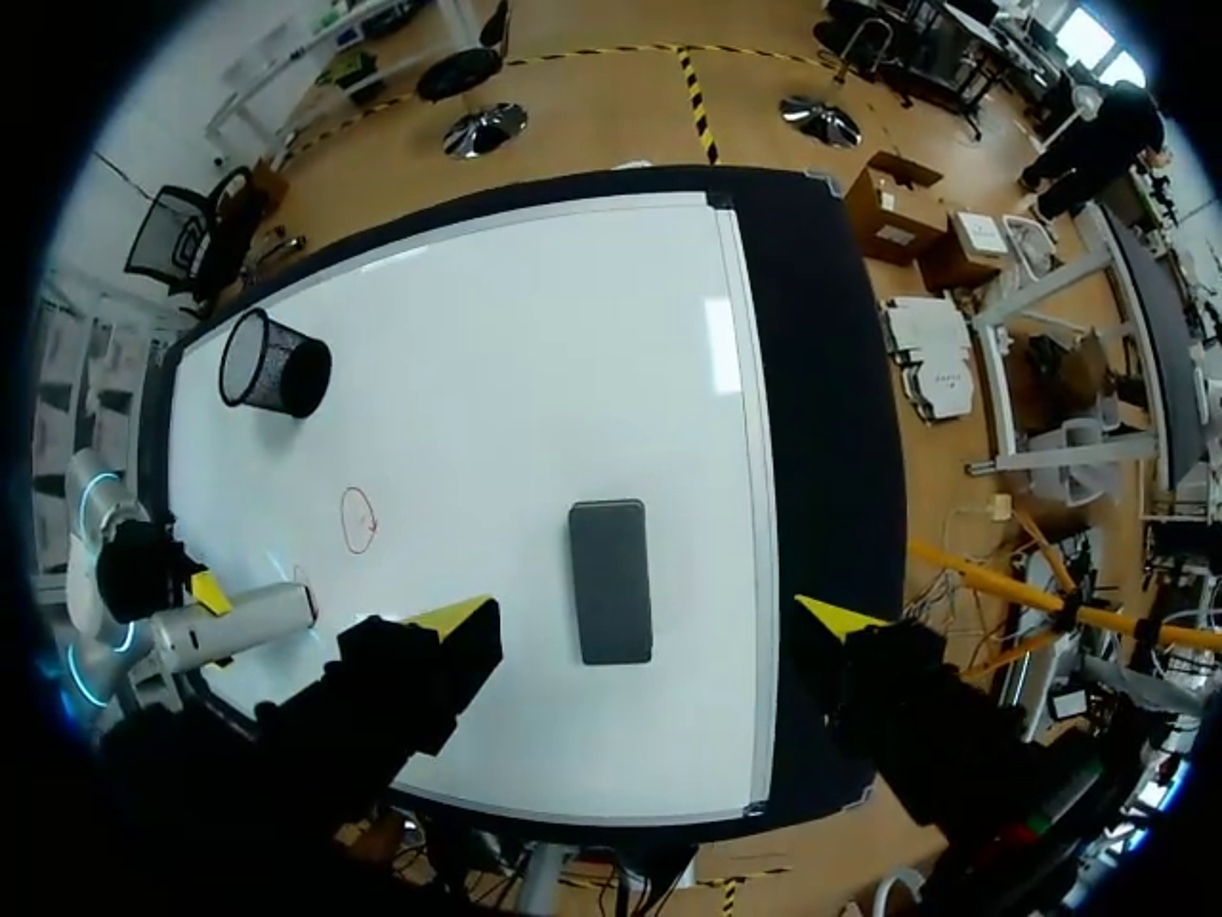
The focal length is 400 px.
Is the eraser more than 100 millimeters in width? (yes/no)
Answer: No
How far does the eraser lie from the point of view of this shot?
Answer: About 251 millimeters
